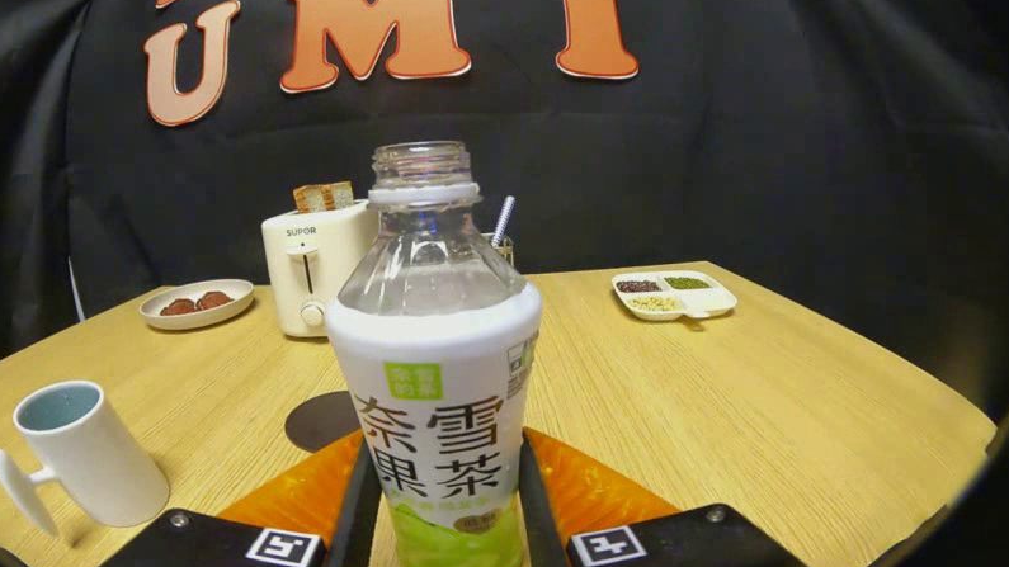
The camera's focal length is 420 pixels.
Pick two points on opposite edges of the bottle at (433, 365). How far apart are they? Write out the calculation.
True size ~ 4.6 cm
Edge pixels: (337, 358), (528, 373)
Size in the image = sqrt((528 - 337)**2 + (373 - 358)**2) = 192 px
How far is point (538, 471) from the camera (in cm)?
10.7
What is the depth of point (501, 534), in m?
0.115
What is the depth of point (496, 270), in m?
0.097
